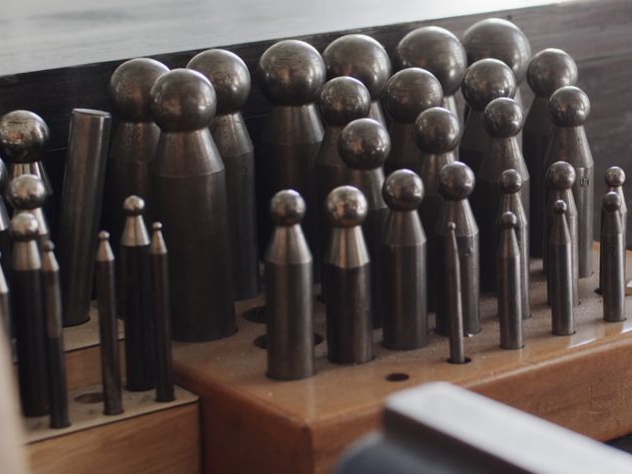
Q1. What's the distance to the metal dapping punch at pixel [194, 207] from the camera position (cm)?
A1. 62.4 cm

